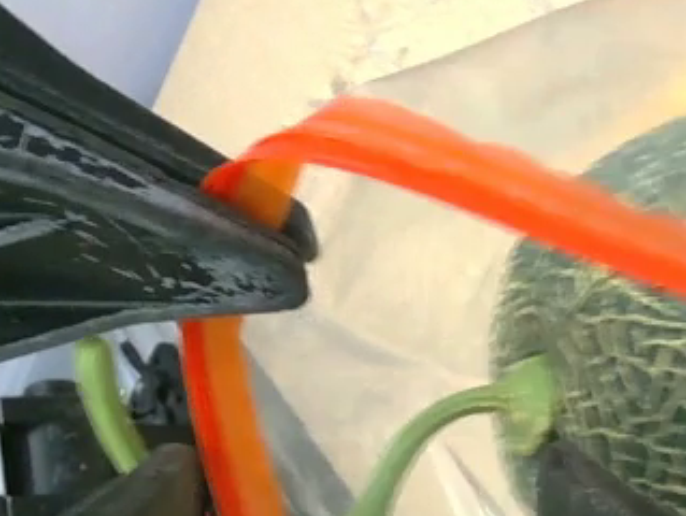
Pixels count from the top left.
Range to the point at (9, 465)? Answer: ~0.432 meters
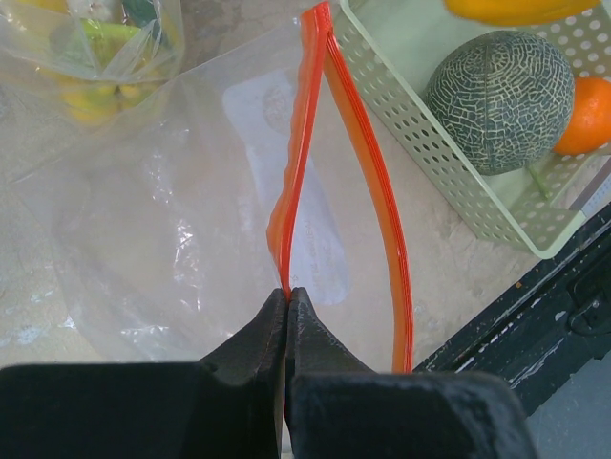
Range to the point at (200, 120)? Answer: ~0.326 meters
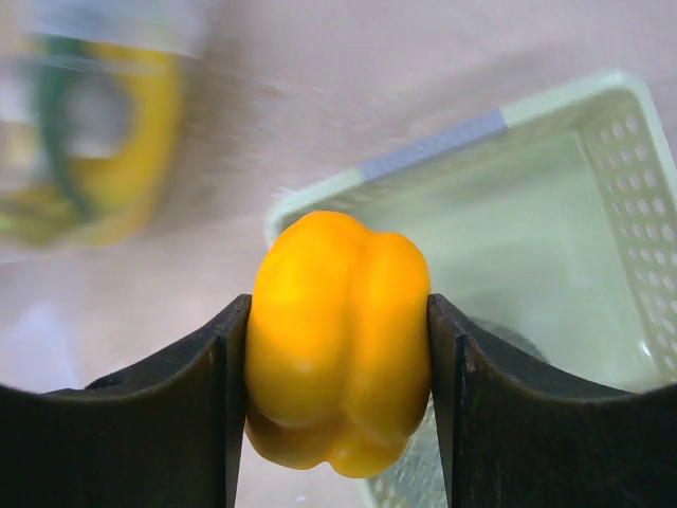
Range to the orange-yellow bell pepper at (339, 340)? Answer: ~0.118 meters
